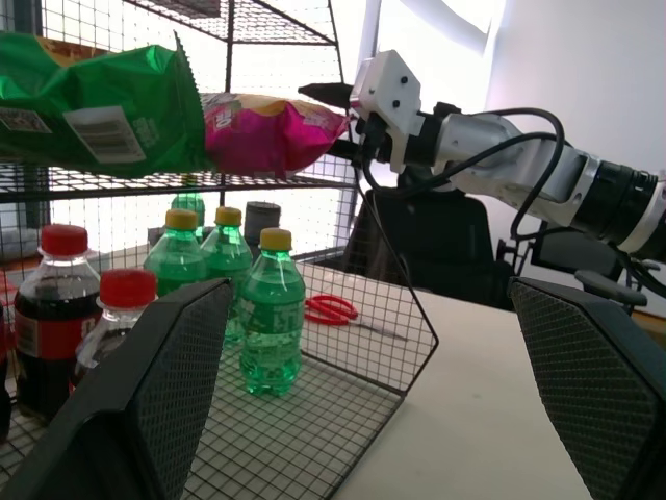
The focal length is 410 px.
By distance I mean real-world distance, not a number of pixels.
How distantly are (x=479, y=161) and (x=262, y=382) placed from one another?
27.6 cm

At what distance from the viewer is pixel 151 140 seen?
0.624 feet

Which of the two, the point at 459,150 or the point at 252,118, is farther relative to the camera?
the point at 459,150

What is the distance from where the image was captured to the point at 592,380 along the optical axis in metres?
0.071

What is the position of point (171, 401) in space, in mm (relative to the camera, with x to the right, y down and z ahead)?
(-27, 24, 67)

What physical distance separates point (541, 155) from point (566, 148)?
18mm

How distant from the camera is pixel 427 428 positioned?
37.6 cm

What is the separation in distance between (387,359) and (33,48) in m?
0.435

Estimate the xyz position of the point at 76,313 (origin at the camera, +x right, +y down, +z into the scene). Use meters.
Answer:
(-0.186, 0.043, 0.295)

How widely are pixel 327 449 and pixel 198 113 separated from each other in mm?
274

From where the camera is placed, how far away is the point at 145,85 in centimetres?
16.2

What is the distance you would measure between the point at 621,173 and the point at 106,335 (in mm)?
373

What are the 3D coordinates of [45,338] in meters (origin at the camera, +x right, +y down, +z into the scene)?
(-0.205, 0.060, 0.289)

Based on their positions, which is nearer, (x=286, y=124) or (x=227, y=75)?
(x=286, y=124)

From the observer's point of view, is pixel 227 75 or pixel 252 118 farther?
pixel 227 75

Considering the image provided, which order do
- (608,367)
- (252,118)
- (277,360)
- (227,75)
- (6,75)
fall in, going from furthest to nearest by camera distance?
(227,75) > (277,360) > (252,118) > (6,75) > (608,367)

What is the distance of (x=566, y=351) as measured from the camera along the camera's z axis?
0.079 metres

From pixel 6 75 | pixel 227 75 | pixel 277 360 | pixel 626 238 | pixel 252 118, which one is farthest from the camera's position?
pixel 227 75

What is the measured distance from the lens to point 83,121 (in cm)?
16.0

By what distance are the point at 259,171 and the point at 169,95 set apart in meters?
0.099

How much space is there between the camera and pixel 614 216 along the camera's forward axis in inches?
12.20

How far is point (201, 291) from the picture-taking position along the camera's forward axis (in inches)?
3.40

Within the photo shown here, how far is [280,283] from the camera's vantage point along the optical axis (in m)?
0.371
